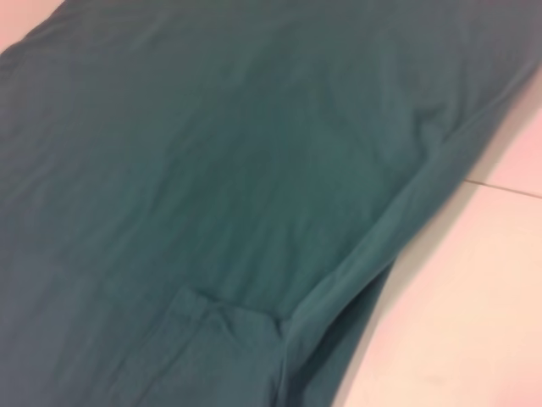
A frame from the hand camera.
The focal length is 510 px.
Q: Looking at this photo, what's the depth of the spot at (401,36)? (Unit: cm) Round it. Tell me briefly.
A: It's 47 centimetres away.
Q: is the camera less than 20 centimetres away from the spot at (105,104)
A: nope
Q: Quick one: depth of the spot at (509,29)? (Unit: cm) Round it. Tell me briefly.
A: Looks like 45 centimetres.
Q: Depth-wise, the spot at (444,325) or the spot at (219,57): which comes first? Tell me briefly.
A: The closer one is the spot at (444,325).
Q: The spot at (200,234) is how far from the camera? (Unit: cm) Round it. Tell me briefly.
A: The camera is 35 centimetres from the spot at (200,234).
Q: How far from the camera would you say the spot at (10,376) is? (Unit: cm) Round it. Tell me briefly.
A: I'd say 31 centimetres.
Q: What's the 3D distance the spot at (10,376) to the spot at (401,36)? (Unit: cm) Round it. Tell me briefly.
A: approx 41 centimetres
